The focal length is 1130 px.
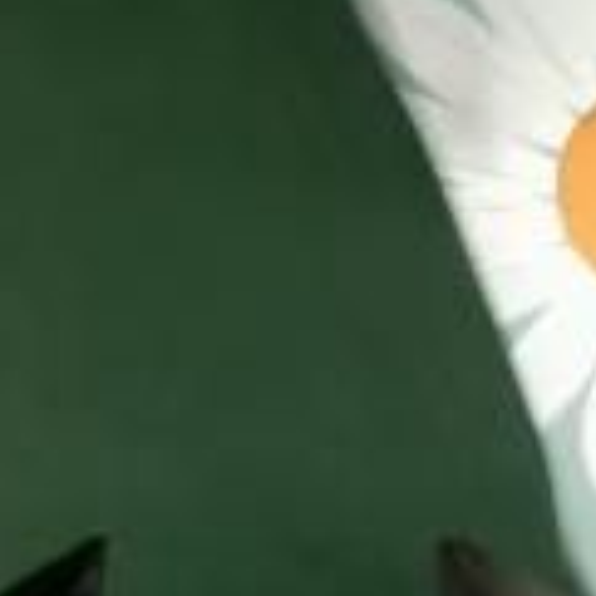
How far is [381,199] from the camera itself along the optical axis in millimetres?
211

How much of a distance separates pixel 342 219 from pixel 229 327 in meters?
0.04

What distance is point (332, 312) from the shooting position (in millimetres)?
230

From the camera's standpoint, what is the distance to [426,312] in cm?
21.9

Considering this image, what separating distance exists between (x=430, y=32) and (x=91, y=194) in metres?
0.09

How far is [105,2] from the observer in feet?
0.71

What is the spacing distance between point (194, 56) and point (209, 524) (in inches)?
4.90

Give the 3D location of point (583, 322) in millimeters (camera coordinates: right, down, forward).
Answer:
(52, 5, 206)

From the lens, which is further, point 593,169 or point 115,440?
point 115,440

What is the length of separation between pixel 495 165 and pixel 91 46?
0.08 metres

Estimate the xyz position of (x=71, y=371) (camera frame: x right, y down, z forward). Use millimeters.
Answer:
(-56, 18, 278)

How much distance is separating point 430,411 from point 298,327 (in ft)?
0.11

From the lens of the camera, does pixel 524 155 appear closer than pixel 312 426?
Yes

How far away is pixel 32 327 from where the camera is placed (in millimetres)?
276

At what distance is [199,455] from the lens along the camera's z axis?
27.2 centimetres

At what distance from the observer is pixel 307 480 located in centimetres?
25.9

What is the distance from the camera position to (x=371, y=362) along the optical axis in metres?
0.23

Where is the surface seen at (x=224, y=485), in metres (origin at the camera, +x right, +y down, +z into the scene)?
(-0.018, 0.046, 0.274)

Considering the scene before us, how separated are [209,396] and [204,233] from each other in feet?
0.14

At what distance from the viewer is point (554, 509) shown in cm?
22.9
